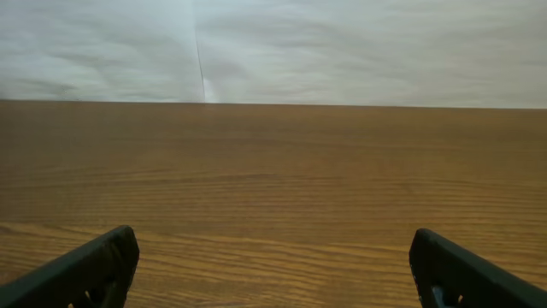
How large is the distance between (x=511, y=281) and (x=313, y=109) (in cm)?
55.2

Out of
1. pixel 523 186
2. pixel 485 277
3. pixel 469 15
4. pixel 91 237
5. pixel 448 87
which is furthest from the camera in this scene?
pixel 448 87

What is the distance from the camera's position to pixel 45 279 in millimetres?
64

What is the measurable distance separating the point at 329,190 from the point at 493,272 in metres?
0.316

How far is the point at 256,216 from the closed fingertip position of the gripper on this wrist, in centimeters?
24.7

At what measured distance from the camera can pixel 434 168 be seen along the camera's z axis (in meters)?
0.411

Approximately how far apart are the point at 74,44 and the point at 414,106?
748mm

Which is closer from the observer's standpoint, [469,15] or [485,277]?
[485,277]

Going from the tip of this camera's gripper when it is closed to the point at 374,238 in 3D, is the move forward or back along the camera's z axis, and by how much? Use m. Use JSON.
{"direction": "forward", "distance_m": 0.211}

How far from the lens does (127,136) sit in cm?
51.7

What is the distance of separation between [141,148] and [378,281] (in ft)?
1.356

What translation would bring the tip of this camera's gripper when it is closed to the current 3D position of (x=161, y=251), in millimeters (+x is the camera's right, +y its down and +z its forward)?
(-123, 73, 204)

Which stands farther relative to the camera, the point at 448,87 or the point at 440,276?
the point at 448,87

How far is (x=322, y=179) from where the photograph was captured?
15.64 inches

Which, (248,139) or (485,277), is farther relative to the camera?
(248,139)

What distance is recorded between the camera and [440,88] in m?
0.571

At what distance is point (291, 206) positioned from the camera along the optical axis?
35.3cm

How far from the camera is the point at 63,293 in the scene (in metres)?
0.069

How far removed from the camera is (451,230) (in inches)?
12.36

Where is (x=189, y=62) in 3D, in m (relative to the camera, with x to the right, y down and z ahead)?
(-0.182, -0.203, 0.598)

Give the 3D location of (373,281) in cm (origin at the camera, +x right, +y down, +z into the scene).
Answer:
(9.5, 11.9, 26.6)

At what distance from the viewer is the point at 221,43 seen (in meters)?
0.568

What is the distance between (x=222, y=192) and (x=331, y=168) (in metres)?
0.163

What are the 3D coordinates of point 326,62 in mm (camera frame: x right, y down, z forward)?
(107, -192, 568)

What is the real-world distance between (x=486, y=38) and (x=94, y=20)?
770mm

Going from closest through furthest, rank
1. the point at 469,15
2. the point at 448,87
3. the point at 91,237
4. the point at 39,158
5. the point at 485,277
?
1. the point at 485,277
2. the point at 91,237
3. the point at 39,158
4. the point at 469,15
5. the point at 448,87

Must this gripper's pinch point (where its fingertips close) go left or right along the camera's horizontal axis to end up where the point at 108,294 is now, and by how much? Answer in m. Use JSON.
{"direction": "left", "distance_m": 0.052}
